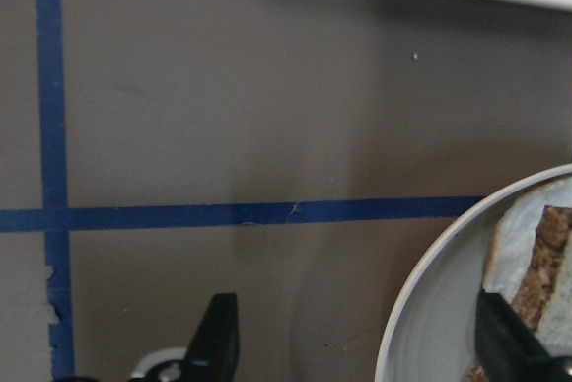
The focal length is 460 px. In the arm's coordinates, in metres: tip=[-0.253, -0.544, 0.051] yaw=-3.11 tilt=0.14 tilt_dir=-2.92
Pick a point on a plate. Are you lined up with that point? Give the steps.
Plate: at (428, 335)
Where the gripper would land: (330, 262)
Offset right in the picture: about 0.045 m
Offset up in the picture: about -0.036 m
Picture right, in the arm's axes = (cos(yaw), sin(yaw)) = (cos(-3.11), sin(-3.11)) = (-1.000, -0.032)
Picture up, in the arm's axes = (-sin(yaw), cos(yaw)) = (0.032, -1.000)
Move = offset right * picture right + offset up * picture up = 0.045 * (-1.000, -0.032) + (-0.036) * (0.032, -1.000) = (-0.046, 0.035) m
Goal = tip + move = (-0.253, -0.544) + (-0.046, 0.035) = (-0.299, -0.509) m
Distance to move = sqrt((-0.046)^2 + 0.035^2) = 0.058 m
Lined up (within 0.02 m)? 0.058 >= 0.02, so no
